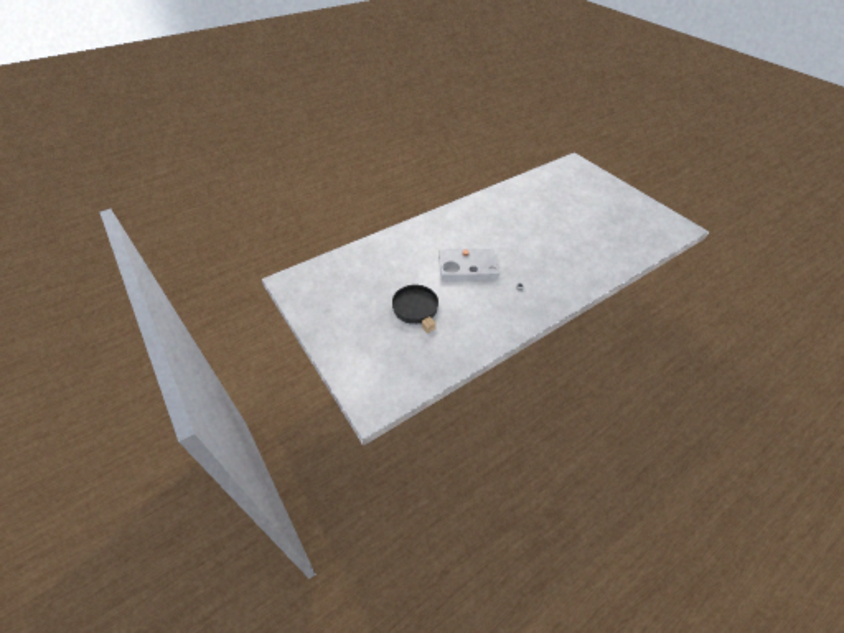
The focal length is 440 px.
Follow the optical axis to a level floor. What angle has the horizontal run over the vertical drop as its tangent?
40 degrees
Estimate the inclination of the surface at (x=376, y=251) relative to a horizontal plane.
0 degrees
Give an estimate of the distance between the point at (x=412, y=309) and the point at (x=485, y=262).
0.252 meters
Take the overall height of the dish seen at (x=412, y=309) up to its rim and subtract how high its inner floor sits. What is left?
0.017 meters
